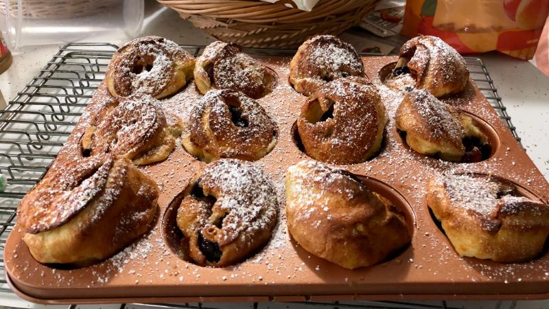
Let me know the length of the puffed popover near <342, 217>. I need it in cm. ~7.1 cm
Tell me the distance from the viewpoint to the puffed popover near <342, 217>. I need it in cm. ~35.0 cm
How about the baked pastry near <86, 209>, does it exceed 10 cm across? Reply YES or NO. NO
